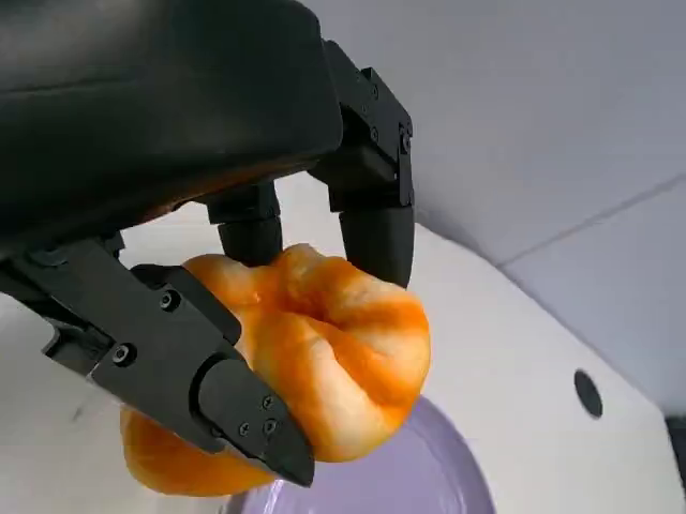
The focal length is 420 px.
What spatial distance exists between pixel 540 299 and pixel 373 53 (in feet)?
1.284

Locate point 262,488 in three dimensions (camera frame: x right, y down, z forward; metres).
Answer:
(-0.049, 0.131, 0.237)

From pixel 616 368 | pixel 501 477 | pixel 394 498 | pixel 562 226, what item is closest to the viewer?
pixel 394 498

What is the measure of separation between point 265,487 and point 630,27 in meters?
0.444

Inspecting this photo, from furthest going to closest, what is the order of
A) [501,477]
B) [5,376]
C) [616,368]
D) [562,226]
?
1. [616,368]
2. [562,226]
3. [501,477]
4. [5,376]

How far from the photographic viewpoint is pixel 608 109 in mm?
395

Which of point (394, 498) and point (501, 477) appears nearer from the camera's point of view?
point (394, 498)

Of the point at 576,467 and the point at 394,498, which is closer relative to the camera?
the point at 394,498

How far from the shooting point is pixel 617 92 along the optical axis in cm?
38.4

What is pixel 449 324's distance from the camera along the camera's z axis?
41.4 centimetres

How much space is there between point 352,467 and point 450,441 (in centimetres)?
8.9

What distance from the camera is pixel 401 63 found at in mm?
410

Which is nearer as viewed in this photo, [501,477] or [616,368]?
[501,477]

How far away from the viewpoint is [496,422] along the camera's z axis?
0.392 meters

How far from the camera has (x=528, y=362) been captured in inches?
18.57

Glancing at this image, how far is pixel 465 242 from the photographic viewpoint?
0.541 meters

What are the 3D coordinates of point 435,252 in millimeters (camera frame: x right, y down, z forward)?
(94, -7, 457)

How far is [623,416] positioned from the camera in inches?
21.71

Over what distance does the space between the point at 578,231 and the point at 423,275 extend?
214 millimetres

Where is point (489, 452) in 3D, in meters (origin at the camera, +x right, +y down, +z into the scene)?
(0.123, 0.171, 0.368)

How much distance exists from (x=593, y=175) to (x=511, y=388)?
0.240 m

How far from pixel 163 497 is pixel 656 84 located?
19.26 inches

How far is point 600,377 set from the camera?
1.858 feet
